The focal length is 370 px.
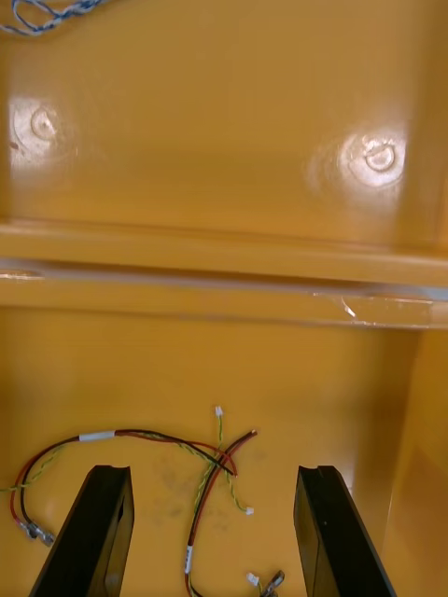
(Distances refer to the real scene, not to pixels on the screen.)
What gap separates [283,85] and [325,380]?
0.635ft

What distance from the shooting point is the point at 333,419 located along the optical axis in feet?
0.863

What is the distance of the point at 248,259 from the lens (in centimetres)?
17.5

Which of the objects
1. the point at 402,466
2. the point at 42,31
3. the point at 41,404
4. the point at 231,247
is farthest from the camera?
the point at 402,466

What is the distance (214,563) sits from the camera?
0.276 metres

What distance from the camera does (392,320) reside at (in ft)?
0.603

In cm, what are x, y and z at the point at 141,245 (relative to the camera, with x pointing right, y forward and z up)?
(-3.5, 17.1, 2.4)

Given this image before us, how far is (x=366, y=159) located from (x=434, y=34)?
3.25 inches

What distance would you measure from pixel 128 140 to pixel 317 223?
5.08 inches

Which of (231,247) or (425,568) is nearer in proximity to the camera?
(231,247)

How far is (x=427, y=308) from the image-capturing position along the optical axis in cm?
18.3

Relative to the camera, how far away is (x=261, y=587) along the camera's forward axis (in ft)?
0.924

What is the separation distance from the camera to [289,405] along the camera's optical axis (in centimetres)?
25.9

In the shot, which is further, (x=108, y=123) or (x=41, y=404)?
(x=41, y=404)

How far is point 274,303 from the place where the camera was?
7.06 inches

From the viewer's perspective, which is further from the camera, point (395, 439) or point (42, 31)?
point (395, 439)

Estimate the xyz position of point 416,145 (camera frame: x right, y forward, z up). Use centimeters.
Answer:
(12.9, 23.4, 9.9)

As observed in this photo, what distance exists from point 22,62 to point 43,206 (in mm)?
82

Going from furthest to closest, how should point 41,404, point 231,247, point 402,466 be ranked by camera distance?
point 402,466
point 41,404
point 231,247

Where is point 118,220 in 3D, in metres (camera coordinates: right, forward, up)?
(-0.061, 0.230, 0.048)

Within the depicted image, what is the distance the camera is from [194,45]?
0.705ft

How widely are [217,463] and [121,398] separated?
0.267ft

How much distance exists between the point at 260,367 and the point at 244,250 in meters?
0.106
